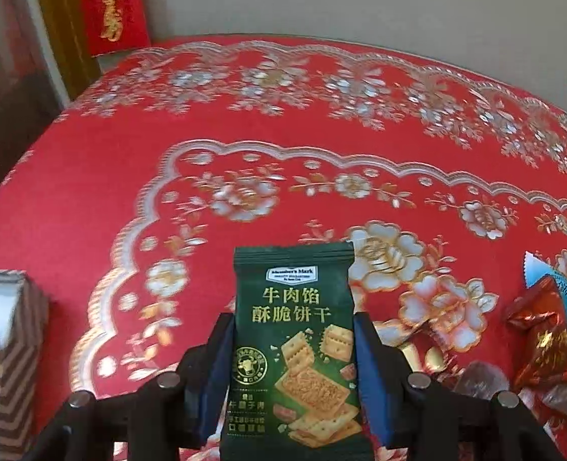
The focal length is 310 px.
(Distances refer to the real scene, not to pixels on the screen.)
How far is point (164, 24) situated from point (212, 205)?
0.470 m

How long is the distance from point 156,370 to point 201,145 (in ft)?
0.636

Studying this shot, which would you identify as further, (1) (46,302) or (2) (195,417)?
(1) (46,302)

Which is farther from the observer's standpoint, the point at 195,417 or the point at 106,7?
the point at 106,7

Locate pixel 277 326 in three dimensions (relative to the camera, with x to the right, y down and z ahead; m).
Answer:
(-0.002, 0.035, 0.111)

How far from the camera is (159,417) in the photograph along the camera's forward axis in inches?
2.39

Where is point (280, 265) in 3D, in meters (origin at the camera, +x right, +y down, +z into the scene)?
(-0.001, 0.015, 0.128)

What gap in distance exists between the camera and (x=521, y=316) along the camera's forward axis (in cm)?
15.1

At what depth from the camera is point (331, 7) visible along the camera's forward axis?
0.410 meters

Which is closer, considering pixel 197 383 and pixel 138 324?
pixel 197 383

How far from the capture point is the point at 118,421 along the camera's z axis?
0.207 ft

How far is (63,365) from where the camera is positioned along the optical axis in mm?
149

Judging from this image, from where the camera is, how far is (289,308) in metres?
0.116

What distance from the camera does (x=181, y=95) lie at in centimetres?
33.0

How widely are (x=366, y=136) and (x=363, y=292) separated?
6.41 inches

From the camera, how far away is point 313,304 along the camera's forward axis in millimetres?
116

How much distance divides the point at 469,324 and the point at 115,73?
1.776 ft

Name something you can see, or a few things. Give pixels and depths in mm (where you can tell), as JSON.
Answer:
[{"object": "red foil packet", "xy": [543, 347], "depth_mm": 130}, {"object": "striped box", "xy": [19, 347]}, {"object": "round table", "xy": [297, 120], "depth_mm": 293}, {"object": "green cracker packet", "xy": [295, 363], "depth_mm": 102}]
